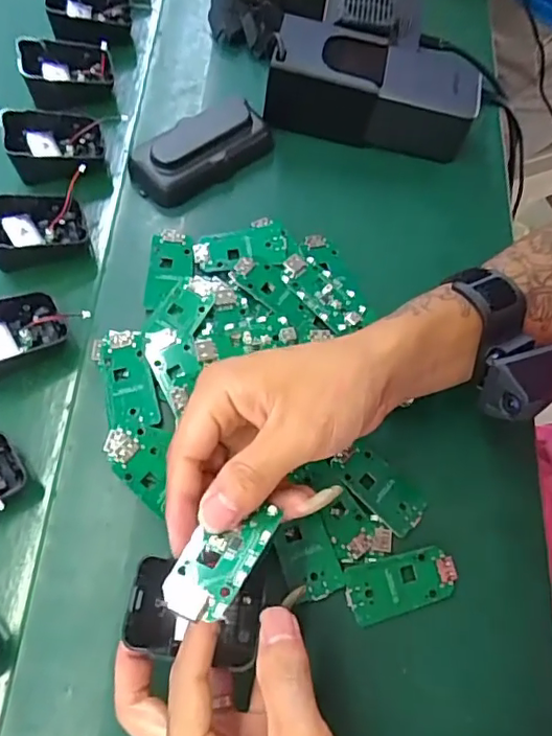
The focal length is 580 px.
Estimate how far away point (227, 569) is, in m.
0.253
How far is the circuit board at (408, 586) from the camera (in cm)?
33.4
